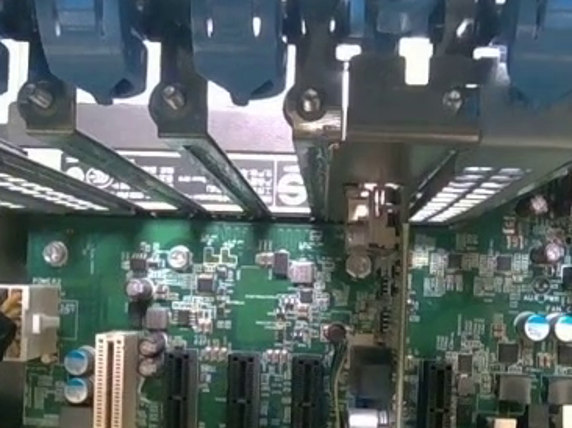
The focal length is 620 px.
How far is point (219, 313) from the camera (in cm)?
20.3
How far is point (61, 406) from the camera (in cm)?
20.4
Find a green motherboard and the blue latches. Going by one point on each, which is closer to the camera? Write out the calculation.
Green motherboard: pixel (227, 271), depth ≈ 20.3 cm
Blue latches: pixel (241, 19), depth ≈ 7.6 cm
Depths: 7.6 < 20.3
Closer: blue latches
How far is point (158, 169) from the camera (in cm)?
13.1
